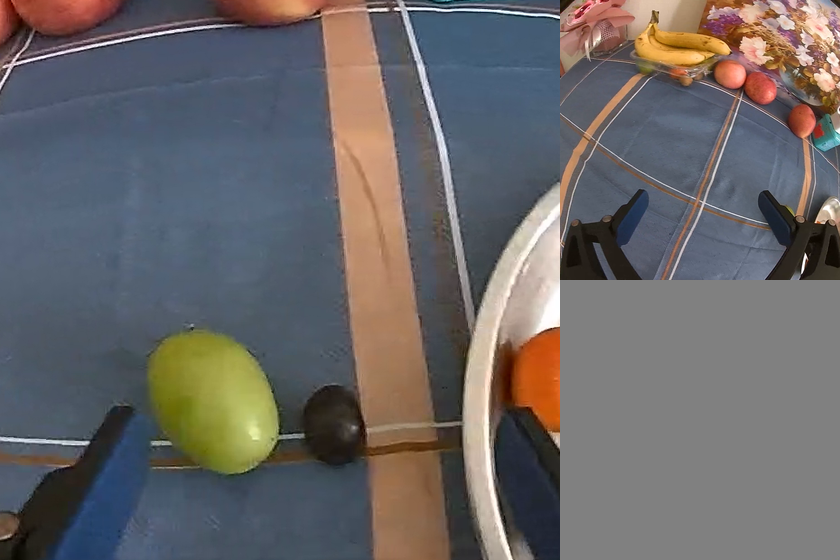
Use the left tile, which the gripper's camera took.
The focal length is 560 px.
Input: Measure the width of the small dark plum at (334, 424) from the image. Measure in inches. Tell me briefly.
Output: 0.8 inches, roughly.
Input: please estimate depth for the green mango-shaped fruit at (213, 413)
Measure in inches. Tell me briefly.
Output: 6.6 inches or so.
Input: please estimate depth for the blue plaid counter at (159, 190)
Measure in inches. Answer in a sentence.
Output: The camera is 9.4 inches from the blue plaid counter at (159, 190).
